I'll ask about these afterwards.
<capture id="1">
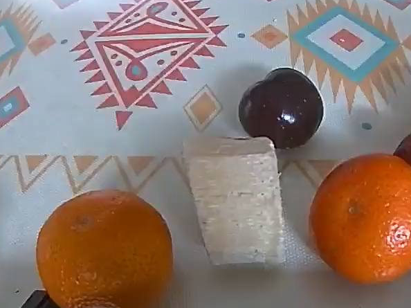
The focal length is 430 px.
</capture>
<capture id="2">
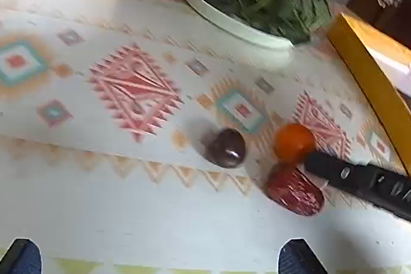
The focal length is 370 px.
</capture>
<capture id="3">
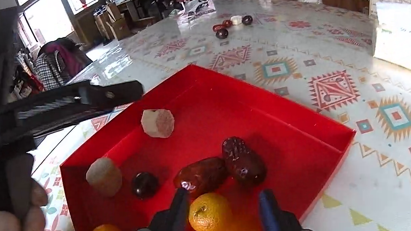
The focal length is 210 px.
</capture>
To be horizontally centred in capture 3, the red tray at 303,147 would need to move left.
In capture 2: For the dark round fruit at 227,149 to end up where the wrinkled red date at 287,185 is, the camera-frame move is 42mm to the right, 24mm down and 0mm forward.
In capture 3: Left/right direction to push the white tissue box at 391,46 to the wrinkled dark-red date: left.
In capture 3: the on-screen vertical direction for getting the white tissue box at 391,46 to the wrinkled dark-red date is down
